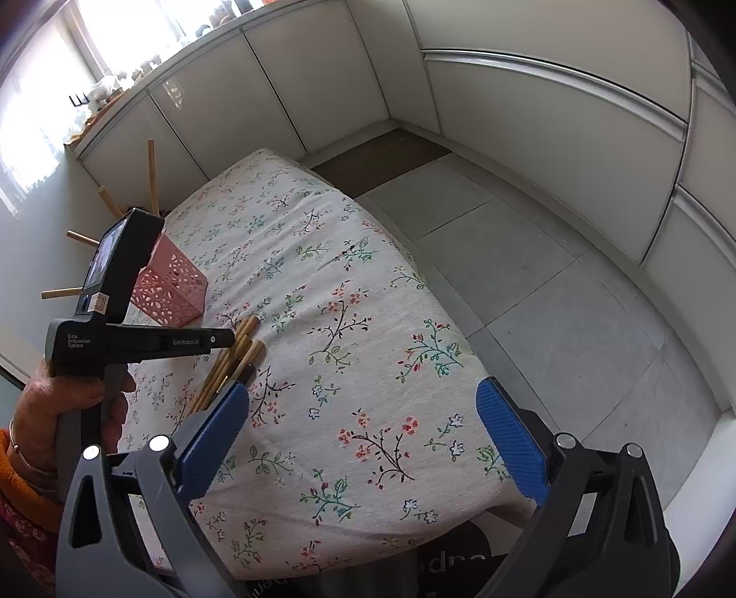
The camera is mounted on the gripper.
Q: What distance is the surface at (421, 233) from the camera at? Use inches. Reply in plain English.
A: I'd say 28.1 in.
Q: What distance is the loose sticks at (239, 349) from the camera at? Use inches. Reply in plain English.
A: I'd say 10.1 in.
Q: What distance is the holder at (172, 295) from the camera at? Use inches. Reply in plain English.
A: I'd say 11.2 in.
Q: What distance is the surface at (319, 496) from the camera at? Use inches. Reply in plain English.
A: I'd say 6.3 in.
